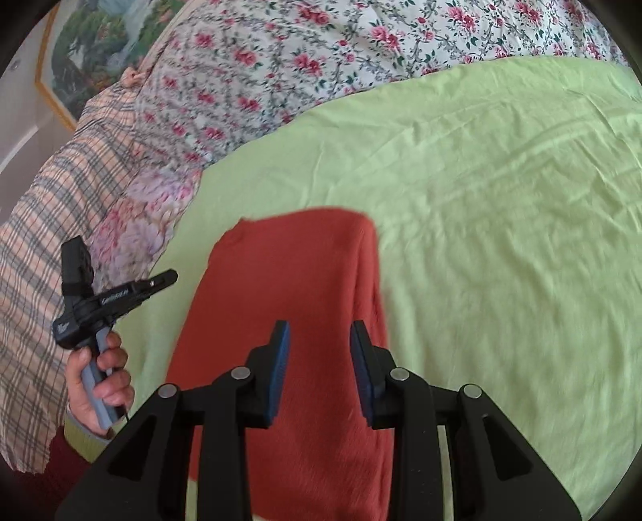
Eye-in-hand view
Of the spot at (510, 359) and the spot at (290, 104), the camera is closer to the spot at (510, 359).
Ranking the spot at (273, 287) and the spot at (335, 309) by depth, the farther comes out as the spot at (273, 287).
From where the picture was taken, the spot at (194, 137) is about 49 cm away.
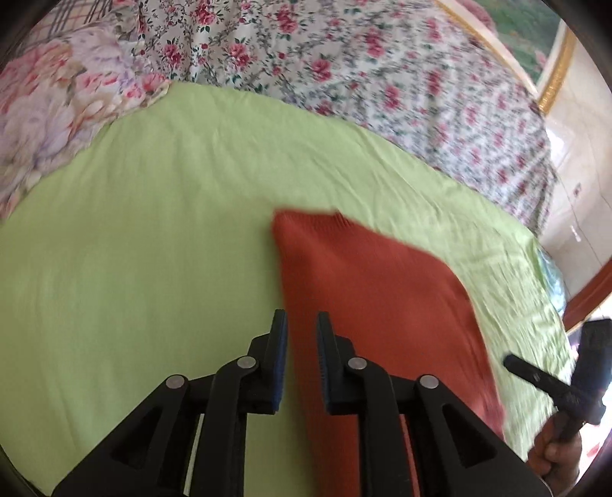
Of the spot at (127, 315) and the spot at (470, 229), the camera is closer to the spot at (127, 315).
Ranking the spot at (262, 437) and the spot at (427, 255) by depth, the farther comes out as the spot at (427, 255).
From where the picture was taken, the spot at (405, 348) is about 18 cm away.
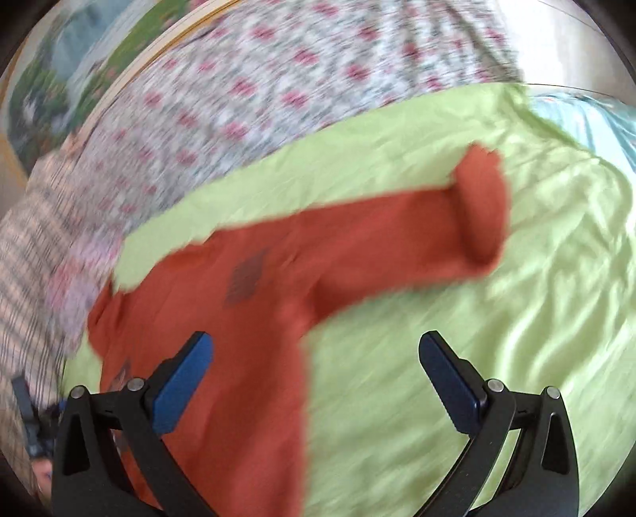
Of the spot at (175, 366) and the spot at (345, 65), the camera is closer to the spot at (175, 366).
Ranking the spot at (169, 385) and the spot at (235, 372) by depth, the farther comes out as the spot at (235, 372).
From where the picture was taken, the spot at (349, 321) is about 24 cm away.
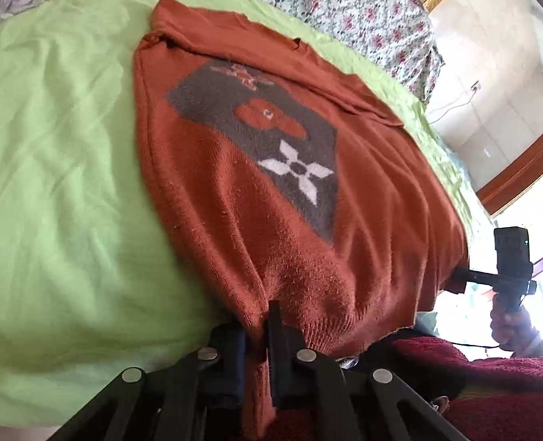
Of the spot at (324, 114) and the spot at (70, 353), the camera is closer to the spot at (70, 353).
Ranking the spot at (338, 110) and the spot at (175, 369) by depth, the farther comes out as the spot at (338, 110).
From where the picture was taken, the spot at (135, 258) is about 10 cm away.
